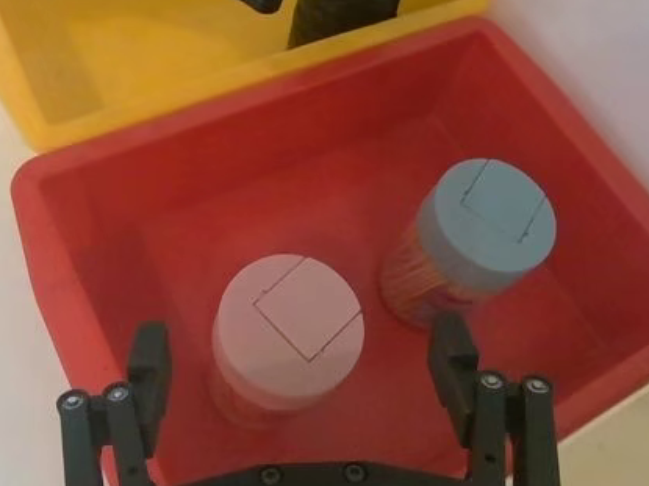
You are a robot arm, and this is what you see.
[request] Estimate the pink-lidded jar at (x=288, y=322)'s real width, not how big it looks in the image. Answer in a sentence.
[reply] The span of the pink-lidded jar at (x=288, y=322) from edge to edge is 0.048 metres.
